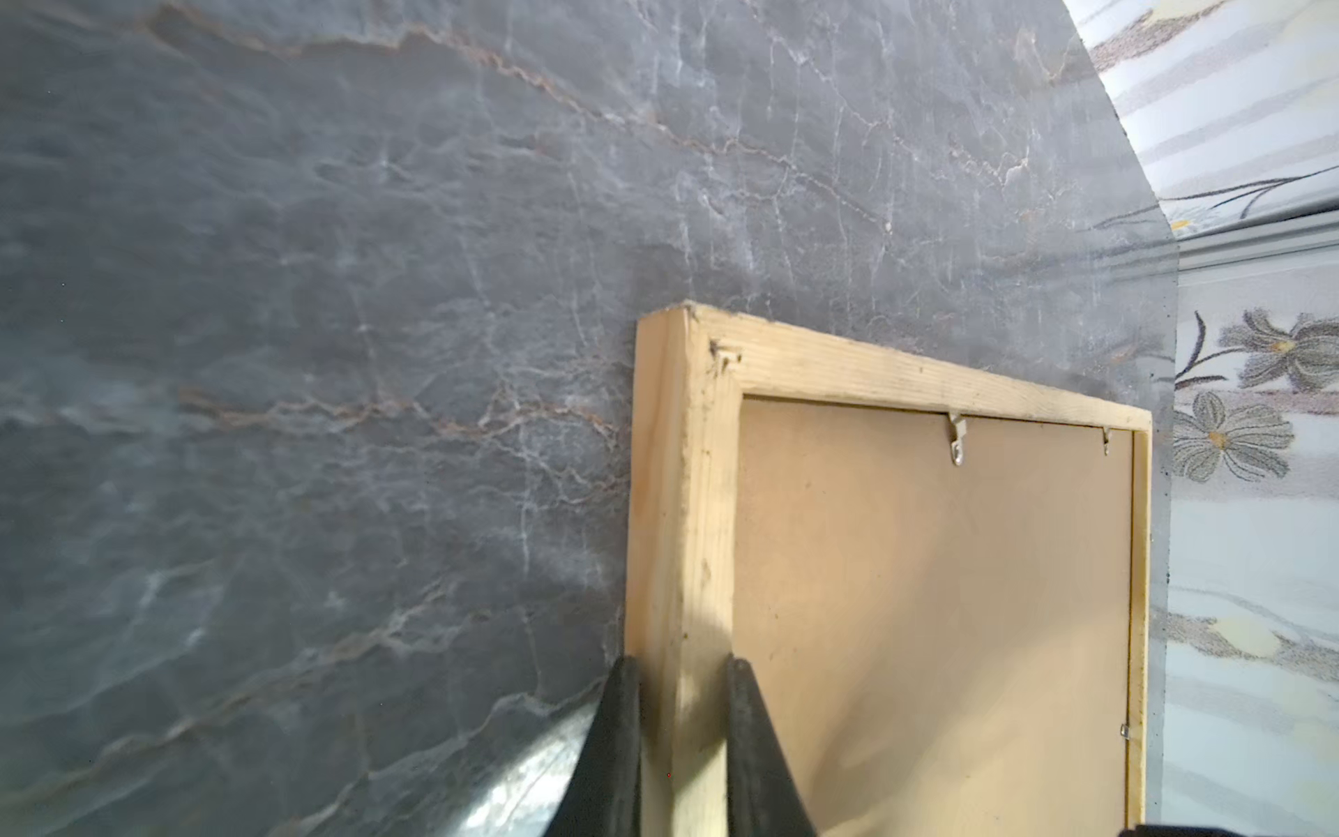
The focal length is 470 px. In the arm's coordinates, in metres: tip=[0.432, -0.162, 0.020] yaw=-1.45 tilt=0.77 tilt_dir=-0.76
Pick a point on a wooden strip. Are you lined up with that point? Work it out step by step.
Wooden strip: pixel (802, 364)
Where the gripper would land, going straight down: (681, 683)
Gap right in the picture: about 0.032 m
Gap up in the picture: about 0.062 m
Picture right, in the arm's axes = (cos(yaw), sin(yaw)) = (cos(-1.45), sin(-1.45)) = (0.121, -0.993)
Picture up, in the arm's axes = (-sin(yaw), cos(yaw)) = (0.993, 0.121)
Move = gap right * picture right + gap up * picture up = 0.032 * (0.121, -0.993) + 0.062 * (0.993, 0.121) = (0.065, -0.024) m
New position = tip + move = (0.432, -0.162) + (0.065, -0.024) = (0.497, -0.186) m
Length of the move = sqrt(0.065^2 + (-0.024)^2) = 0.069 m
Lined up (within 0.02 m)? 0.069 >= 0.02, so no
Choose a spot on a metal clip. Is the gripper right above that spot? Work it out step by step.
Metal clip: pixel (955, 420)
Where the gripper would land, going straight down: (681, 683)
Gap right in the picture: about 0.125 m
Gap up in the picture: about 0.048 m
Picture right, in the arm's axes = (cos(yaw), sin(yaw)) = (cos(-1.45), sin(-1.45)) = (0.121, -0.993)
Picture up, in the arm's axes = (-sin(yaw), cos(yaw)) = (0.993, 0.121)
Move = gap right * picture right + gap up * picture up = 0.125 * (0.121, -0.993) + 0.048 * (0.993, 0.121) = (0.063, -0.118) m
New position = tip + move = (0.432, -0.162) + (0.063, -0.118) = (0.495, -0.280) m
Length of the move = sqrt(0.063^2 + (-0.118)^2) = 0.134 m
Lined up (within 0.02 m)? 0.134 >= 0.02, so no
